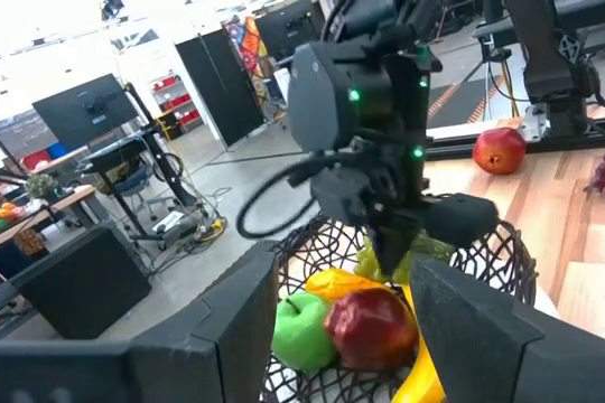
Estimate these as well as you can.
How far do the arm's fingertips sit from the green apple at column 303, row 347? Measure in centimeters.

The green apple at column 303, row 347 lies roughly 29.5 cm from the fingertips.

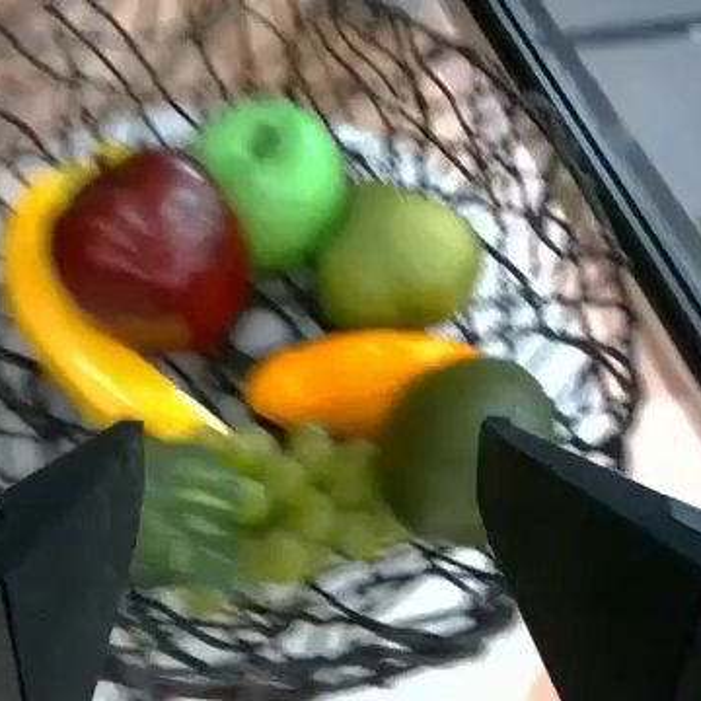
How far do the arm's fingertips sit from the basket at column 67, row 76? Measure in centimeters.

The basket lies roughly 36.9 cm from the fingertips.

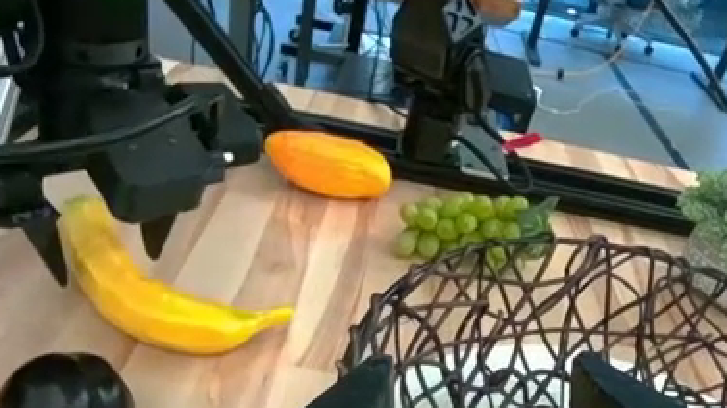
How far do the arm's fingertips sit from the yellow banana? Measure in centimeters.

The yellow banana lies roughly 31.3 cm from the fingertips.

